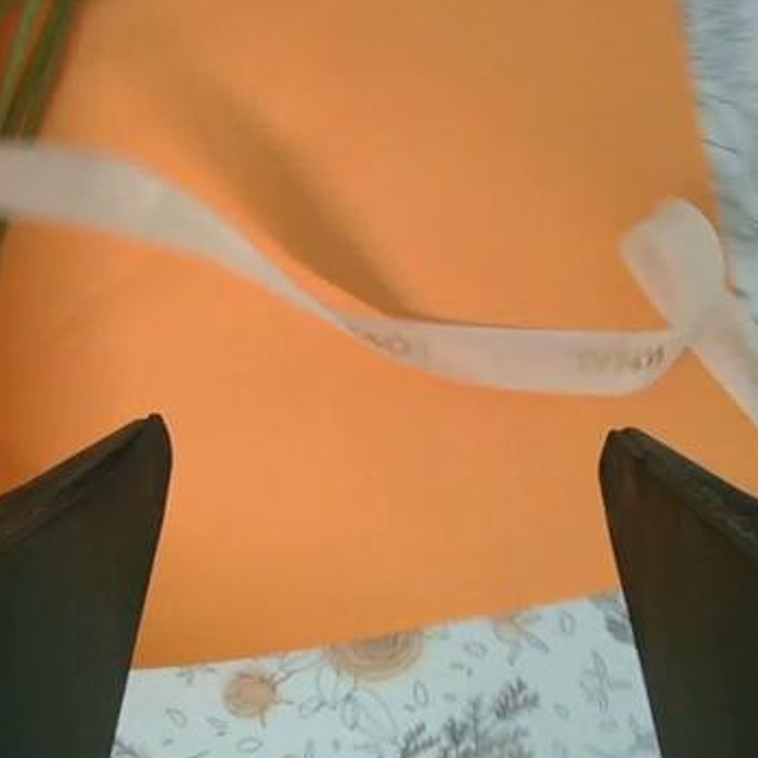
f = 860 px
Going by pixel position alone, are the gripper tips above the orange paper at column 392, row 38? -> No.
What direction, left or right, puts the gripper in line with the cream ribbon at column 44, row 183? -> I'd say left.
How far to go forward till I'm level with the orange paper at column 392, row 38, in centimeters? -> The orange paper at column 392, row 38 is 22.0 centimeters ahead.
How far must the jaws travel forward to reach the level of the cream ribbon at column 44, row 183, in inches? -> Roughly 7.3 inches ahead of the tips.
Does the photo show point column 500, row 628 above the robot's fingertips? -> No.
